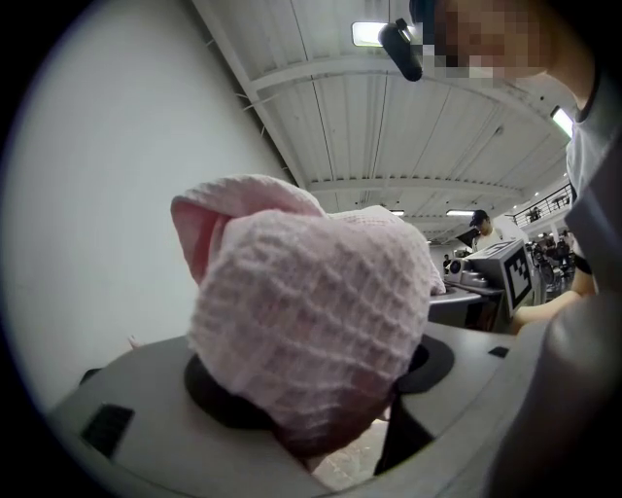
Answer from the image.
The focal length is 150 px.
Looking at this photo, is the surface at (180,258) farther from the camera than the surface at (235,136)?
No.
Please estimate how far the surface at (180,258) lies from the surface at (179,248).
Around 2.4 inches.
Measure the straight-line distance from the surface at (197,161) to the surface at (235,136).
Around 23.4 inches.
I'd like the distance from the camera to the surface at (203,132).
Around 31.0 inches.
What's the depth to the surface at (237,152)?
Around 47.7 inches.
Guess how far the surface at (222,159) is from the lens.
Around 40.6 inches.
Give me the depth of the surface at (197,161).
Around 31.6 inches.
